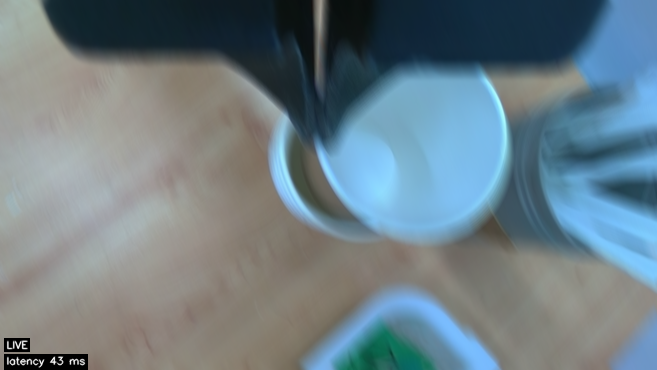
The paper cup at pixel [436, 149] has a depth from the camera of 17.8 cm.
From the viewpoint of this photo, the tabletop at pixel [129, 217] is 30.9 cm away.
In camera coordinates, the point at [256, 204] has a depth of 33.3 cm.
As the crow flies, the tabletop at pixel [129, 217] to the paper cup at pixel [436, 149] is 26.2 cm.
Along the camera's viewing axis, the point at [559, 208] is 23.8 cm out.
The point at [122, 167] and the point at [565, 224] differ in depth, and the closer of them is the point at [565, 224].
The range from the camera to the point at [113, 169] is 30.9 cm.
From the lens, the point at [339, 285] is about 34.3 cm away.
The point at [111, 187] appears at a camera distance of 30.8 cm.
